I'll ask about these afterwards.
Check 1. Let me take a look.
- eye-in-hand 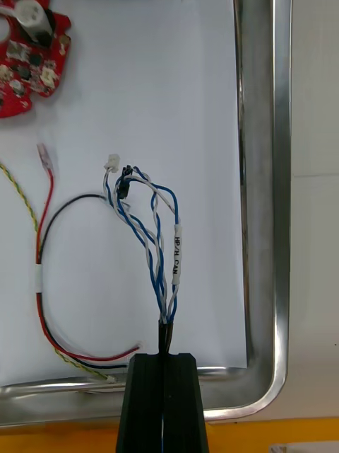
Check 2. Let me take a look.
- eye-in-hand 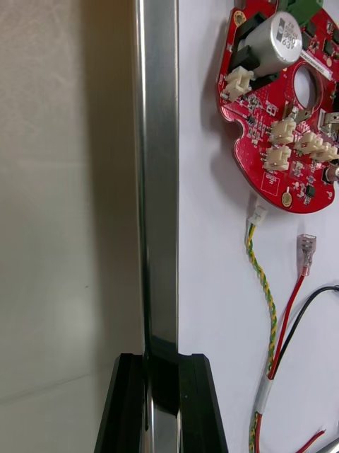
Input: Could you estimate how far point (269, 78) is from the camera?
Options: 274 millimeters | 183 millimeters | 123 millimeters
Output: 123 millimeters
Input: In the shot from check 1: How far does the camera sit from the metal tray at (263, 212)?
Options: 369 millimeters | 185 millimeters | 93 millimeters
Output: 185 millimeters
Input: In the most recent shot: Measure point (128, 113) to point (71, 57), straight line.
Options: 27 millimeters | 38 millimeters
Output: 27 millimeters
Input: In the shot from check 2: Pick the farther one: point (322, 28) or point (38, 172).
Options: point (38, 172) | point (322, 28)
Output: point (322, 28)
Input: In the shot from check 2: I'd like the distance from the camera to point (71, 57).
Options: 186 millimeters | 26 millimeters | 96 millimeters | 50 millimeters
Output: 96 millimeters
